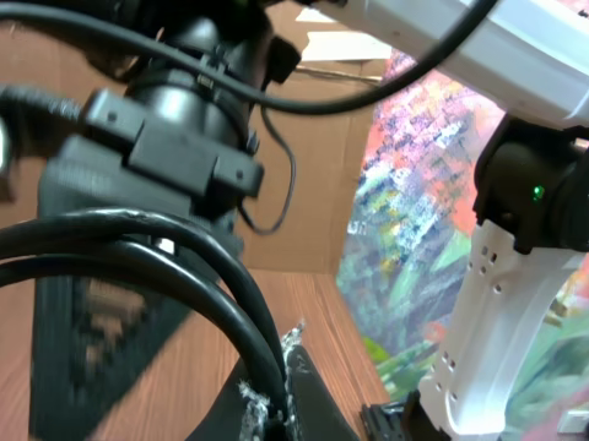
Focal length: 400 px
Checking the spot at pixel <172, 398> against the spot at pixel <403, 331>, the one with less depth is the spot at pixel <172, 398>.
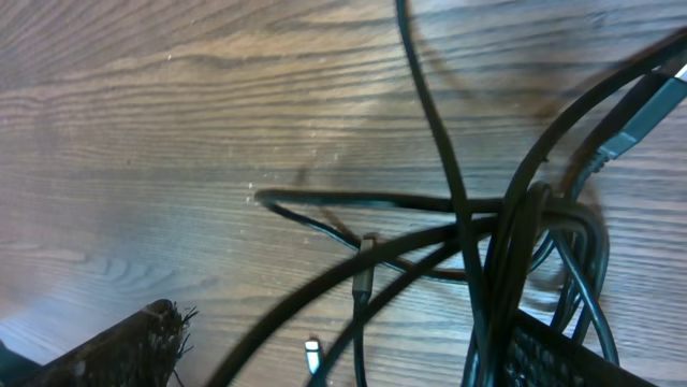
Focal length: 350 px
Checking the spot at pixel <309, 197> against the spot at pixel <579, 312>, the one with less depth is the spot at pixel <579, 312>.
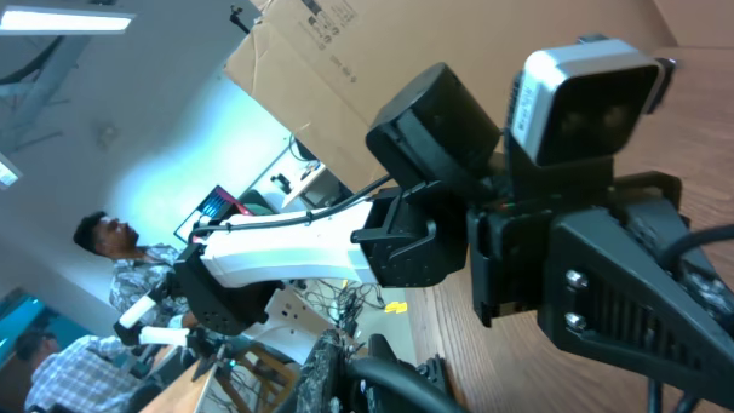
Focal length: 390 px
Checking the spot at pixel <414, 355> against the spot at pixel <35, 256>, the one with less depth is the spot at pixel <414, 355>.
